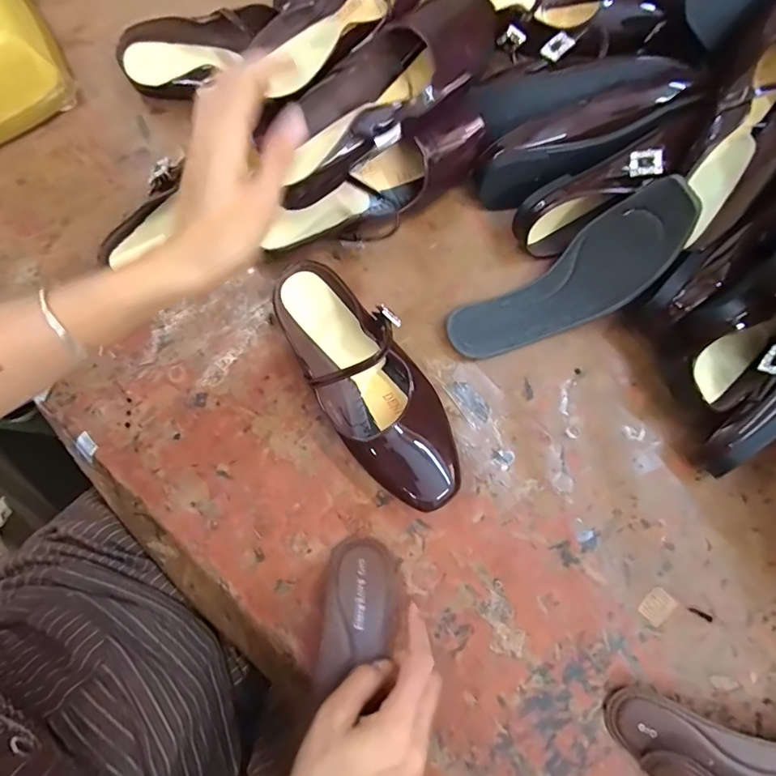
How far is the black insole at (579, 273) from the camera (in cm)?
40.6
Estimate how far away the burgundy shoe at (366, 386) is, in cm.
39.3
